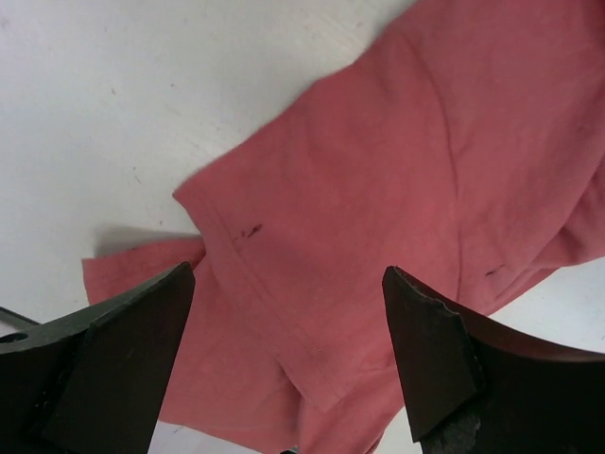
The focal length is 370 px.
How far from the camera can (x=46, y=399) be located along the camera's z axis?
0.211 ft

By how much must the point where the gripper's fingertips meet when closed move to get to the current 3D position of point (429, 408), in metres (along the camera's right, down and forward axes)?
(0.040, 0.030, -0.051)

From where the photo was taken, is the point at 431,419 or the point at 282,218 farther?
the point at 282,218

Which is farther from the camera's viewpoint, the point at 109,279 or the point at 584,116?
the point at 109,279

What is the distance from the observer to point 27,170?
250mm

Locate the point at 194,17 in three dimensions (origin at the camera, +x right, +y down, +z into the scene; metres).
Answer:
(-0.063, -0.125, 0.213)

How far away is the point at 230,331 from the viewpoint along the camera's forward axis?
0.25 meters

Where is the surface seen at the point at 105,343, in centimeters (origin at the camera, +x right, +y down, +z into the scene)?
(-4.5, 2.5, 8.4)

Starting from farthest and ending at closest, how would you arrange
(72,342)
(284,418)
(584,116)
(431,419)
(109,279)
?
(284,418), (109,279), (584,116), (431,419), (72,342)

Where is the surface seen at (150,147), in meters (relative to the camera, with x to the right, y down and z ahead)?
(-0.100, -0.056, 0.243)

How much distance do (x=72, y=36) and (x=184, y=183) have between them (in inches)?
4.19

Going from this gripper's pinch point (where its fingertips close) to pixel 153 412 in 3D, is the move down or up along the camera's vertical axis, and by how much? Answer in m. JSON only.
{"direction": "down", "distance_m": 0.039}

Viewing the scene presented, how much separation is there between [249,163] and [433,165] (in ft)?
0.37

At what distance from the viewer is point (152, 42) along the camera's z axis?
8.58 inches

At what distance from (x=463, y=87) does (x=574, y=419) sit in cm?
18.6

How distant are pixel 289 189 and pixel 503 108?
0.424ft

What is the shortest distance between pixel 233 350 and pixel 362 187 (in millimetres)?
142

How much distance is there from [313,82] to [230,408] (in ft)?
0.77

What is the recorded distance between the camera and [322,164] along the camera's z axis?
0.22 meters

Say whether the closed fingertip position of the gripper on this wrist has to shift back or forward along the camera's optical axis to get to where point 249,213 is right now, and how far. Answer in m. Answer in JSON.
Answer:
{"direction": "forward", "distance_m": 0.087}

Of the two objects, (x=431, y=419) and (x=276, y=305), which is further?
(x=276, y=305)

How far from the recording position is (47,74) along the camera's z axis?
0.23 metres

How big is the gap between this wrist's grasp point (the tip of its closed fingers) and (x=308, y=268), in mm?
82

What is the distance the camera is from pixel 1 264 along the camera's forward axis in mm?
279

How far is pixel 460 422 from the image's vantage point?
0.263ft

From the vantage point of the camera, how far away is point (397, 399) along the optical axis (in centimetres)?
26.1

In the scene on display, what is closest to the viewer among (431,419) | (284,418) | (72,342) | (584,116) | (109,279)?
(72,342)
